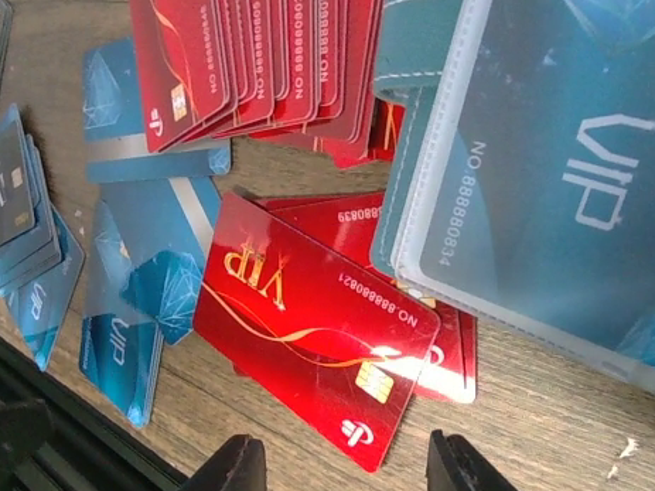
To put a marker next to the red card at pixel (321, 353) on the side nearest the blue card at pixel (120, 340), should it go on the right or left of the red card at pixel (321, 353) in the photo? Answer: left
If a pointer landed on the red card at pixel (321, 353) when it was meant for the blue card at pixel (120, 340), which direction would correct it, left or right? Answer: left
